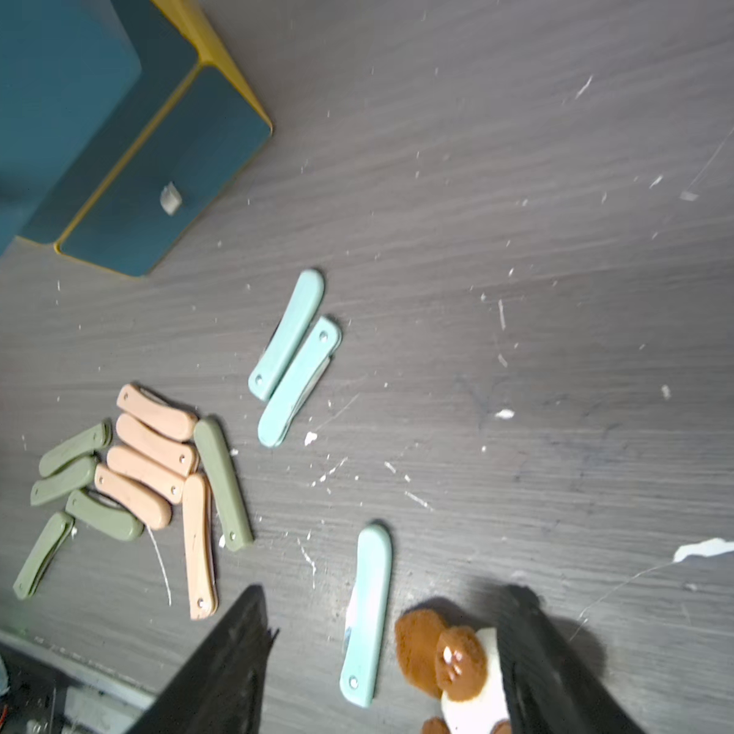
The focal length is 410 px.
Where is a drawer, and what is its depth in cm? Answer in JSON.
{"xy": [211, 133], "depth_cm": 31.4}
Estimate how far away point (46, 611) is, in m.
0.40
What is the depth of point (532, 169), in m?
0.25
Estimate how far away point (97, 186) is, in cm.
29.7
